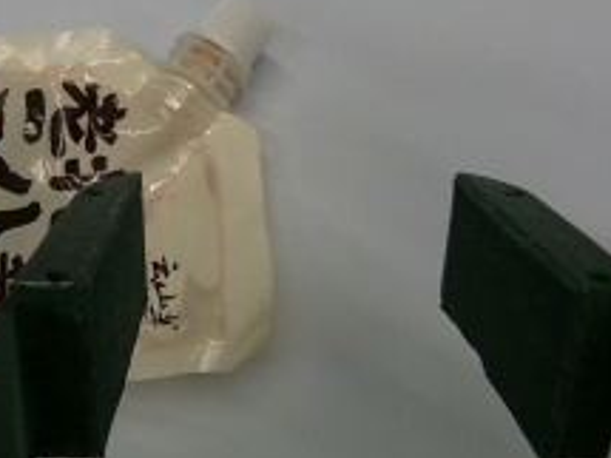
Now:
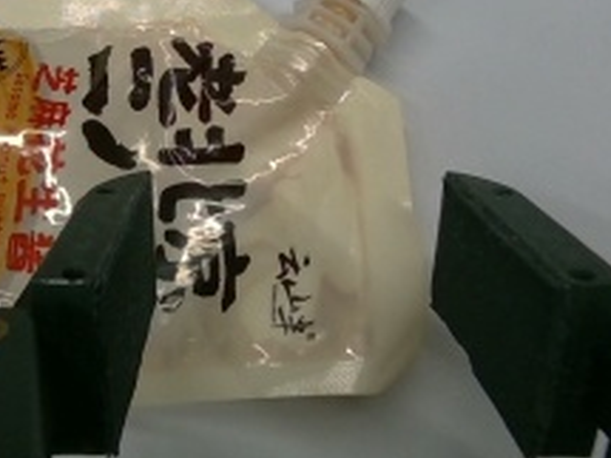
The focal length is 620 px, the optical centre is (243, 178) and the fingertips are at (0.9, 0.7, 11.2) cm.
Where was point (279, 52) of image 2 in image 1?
[156, 92]
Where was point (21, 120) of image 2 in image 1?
out of view
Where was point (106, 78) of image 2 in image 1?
[3, 116]
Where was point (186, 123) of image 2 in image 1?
[74, 154]
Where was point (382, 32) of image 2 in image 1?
[242, 75]
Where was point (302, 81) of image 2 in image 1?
[175, 115]
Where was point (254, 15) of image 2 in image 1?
[135, 61]
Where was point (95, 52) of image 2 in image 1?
out of view
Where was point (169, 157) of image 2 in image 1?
[58, 184]
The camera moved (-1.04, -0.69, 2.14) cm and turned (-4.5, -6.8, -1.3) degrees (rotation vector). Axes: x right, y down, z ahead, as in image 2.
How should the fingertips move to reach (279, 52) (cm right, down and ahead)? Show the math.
Match in image 1: (156, 92)
Lens distortion: small
Corrected for the turn = (156, 92) rotated by (4.5, 6.8, 1.3) degrees = (232, 42)
Parallax in x = 232 - 279 = -47 px
Pixels from centre = 232 - 243 = -11 px
Depth = (focal length * move right - pixels from centre * move ahead) / parallax = (620 * (-1.04) - (-11) * 2.14) / (-47) = (-644.8 - (-23.54)) / (-47) = -621.26 / (-47) = 13.2 cm
Right of the camera = (x - centre x) * depth / focal length = (279 - 243) * 13.2 / 620 = 0.8 cm
Down from the camera = (y - centre y) * depth / focal length = (52 - 178) * 13.2 / 620 = -2.7 cm
From the fingertips = (right, down, depth) - fingertips = (0.8, -2.7, 13.2) - (0.9, 0.7, 11.2) = (-0.1, -3.4, 2.0) cm
Between the fingers? no
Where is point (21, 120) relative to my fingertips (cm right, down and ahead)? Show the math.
Match in image 1: out of view, so can't triangulate
Estimated depth: about 12.1 cm
Right of the camera = (x - centre x) * depth / focal length = (21 - 243) * 12.1 / 620 = -4.3 cm
Down from the camera = (y - centre y) * depth / focal length = (120 - 178) * 12.1 / 620 = -1.1 cm
From the fingertips = (right, down, depth) - fingertips = (-4.3, -1.1, 12.1) - (0.9, 0.7, 11.2) = (-5.2, -1.8, 0.9) cm
Between the fingers? no
